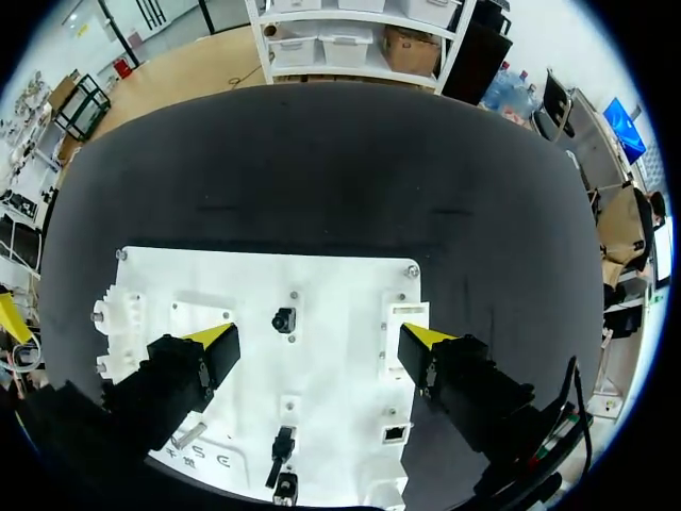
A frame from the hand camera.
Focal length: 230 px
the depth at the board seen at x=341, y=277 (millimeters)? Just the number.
162
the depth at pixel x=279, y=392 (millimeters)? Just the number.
140
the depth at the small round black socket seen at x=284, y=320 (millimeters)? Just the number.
124
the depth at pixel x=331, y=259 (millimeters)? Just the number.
165
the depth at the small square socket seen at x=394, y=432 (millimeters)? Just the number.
115
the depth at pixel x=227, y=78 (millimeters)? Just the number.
1137
